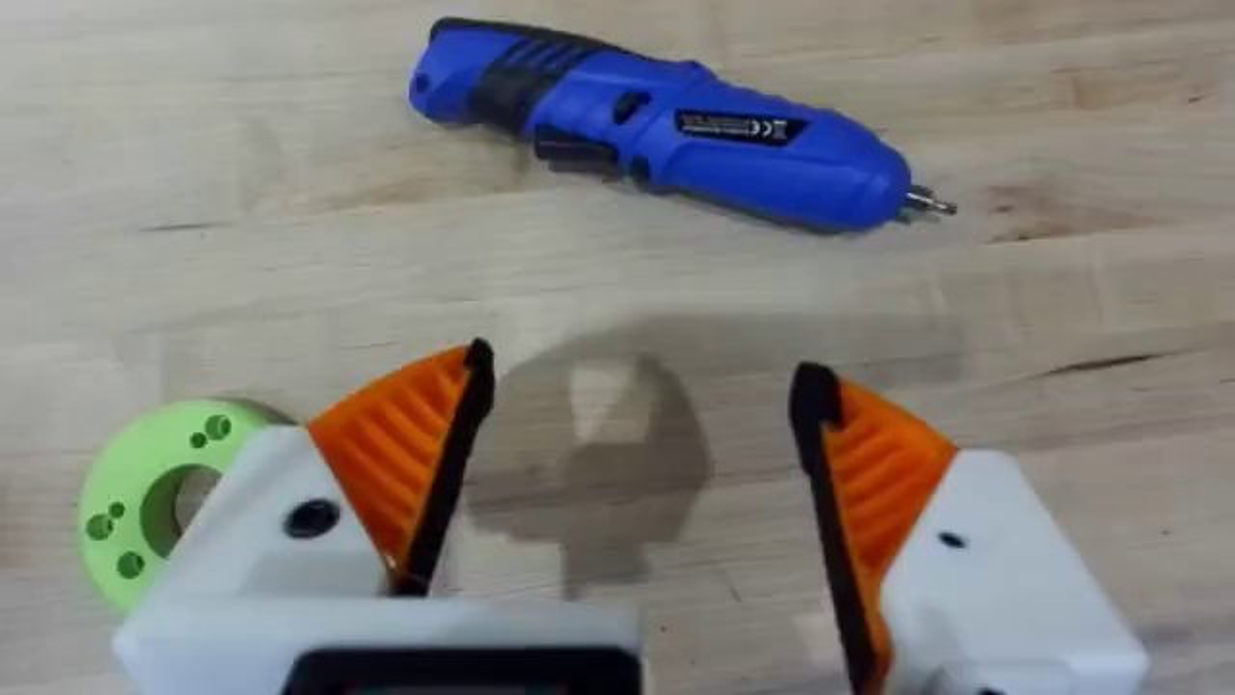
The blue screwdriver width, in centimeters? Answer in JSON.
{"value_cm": 5}

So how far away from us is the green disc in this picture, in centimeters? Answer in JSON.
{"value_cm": 28}

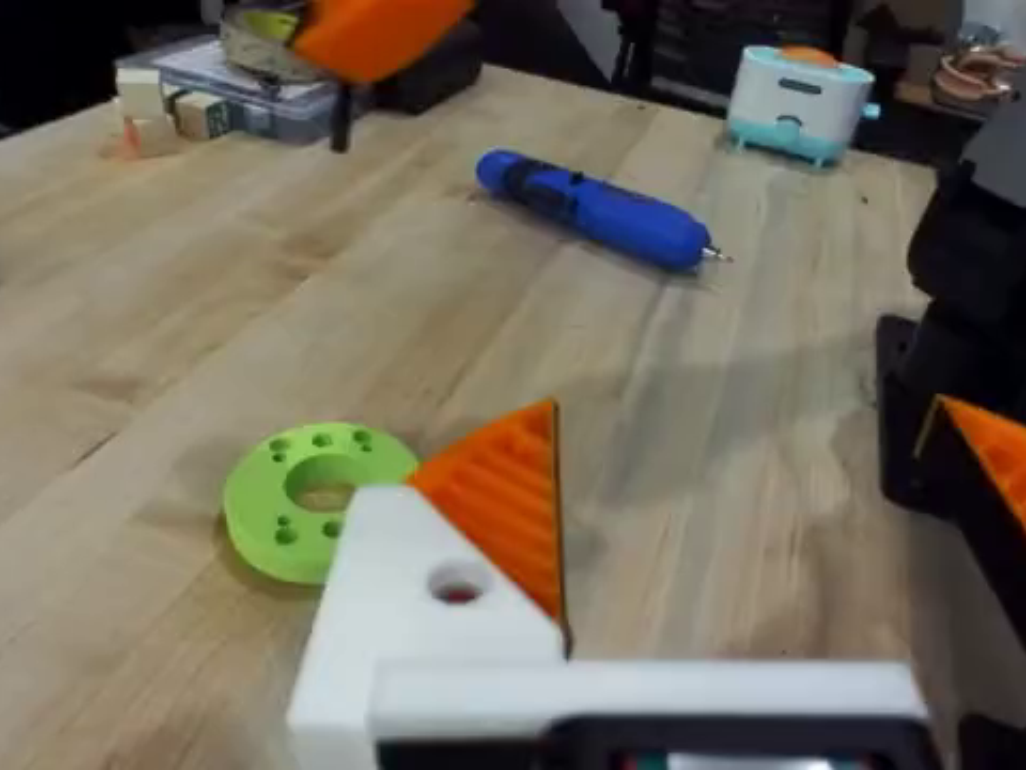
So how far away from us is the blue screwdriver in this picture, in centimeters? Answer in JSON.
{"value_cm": 60}

